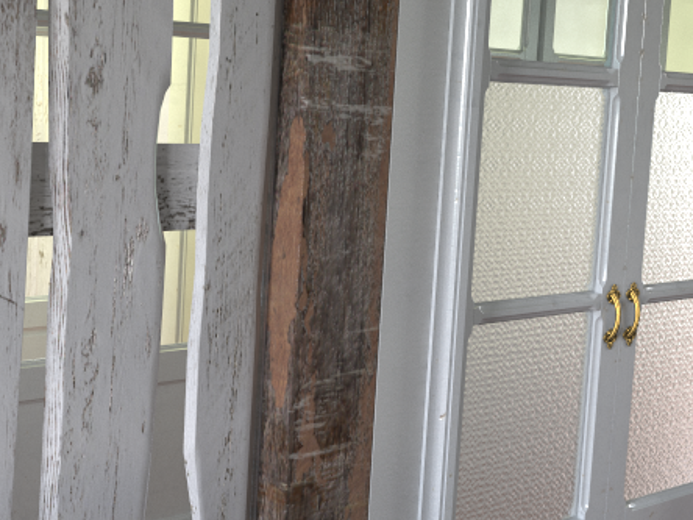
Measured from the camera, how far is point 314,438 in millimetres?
2038

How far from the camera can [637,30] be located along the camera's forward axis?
257 centimetres

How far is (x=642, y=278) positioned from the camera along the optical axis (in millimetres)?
2720

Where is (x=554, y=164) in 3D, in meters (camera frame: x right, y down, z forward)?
(0.37, -0.17, 2.47)

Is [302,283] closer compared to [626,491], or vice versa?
[302,283]

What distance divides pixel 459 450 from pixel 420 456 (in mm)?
160

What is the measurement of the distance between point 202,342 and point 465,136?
0.55 meters

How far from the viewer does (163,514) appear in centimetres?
392

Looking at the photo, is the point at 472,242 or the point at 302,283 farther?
the point at 472,242

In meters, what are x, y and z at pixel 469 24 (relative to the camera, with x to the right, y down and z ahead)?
(0.19, -0.36, 2.14)

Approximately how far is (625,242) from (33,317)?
244cm

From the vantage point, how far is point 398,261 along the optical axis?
212 centimetres

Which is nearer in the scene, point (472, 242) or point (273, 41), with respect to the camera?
point (273, 41)

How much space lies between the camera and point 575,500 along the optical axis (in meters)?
2.65

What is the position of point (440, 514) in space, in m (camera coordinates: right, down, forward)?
(0.15, 0.41, 2.23)

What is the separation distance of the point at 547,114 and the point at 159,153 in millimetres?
853

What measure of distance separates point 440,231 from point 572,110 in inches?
18.3

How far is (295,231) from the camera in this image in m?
1.97

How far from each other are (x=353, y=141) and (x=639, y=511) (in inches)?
46.1

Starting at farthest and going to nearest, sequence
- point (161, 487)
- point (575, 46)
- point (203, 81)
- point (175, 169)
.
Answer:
1. point (203, 81)
2. point (161, 487)
3. point (575, 46)
4. point (175, 169)

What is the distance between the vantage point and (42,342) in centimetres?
456

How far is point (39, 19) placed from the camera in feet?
11.1

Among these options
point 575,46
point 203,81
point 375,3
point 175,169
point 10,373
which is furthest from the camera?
point 203,81
